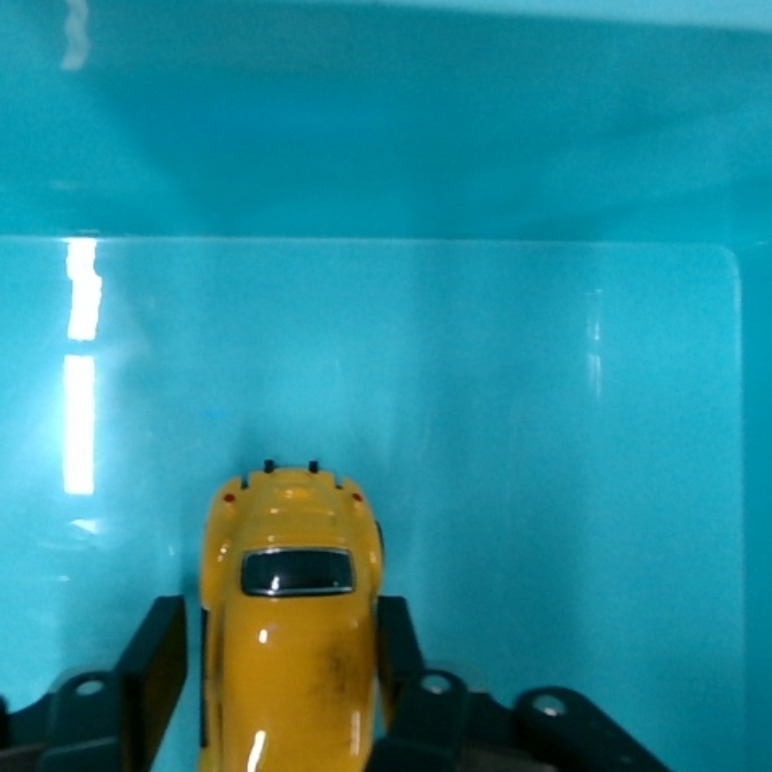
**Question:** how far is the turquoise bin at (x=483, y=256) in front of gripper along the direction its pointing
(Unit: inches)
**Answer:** 1.0 in

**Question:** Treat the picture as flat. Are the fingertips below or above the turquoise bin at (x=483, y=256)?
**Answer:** below

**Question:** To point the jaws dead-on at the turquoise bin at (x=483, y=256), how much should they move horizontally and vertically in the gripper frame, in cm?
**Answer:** right: 5.8 cm; up: 10.0 cm

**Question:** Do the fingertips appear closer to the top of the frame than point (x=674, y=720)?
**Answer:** yes

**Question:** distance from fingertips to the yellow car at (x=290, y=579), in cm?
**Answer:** 3.8 cm

